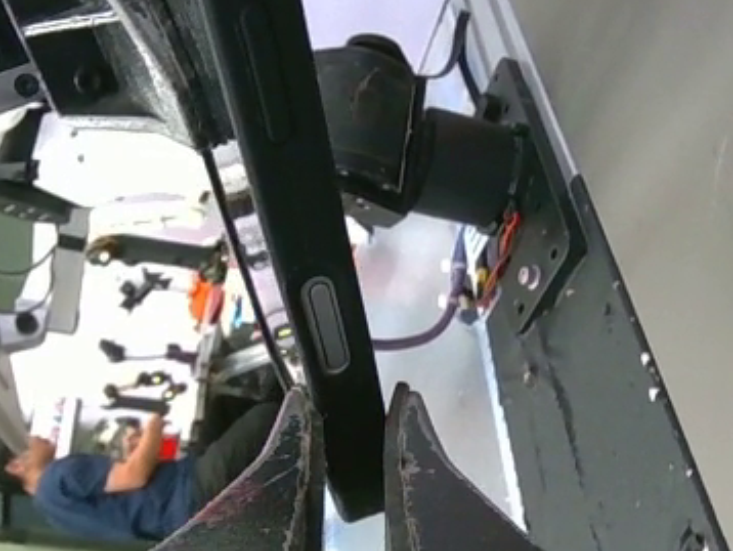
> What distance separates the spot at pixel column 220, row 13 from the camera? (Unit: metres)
0.091 m.
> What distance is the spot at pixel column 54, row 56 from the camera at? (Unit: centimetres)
19.4 cm.
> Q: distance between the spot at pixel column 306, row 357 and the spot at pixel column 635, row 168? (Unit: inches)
11.3 in.
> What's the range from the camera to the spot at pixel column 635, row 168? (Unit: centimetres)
36.3 cm.
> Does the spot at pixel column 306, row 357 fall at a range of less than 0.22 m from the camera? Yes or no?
Yes.
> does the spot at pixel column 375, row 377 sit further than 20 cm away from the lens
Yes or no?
No.
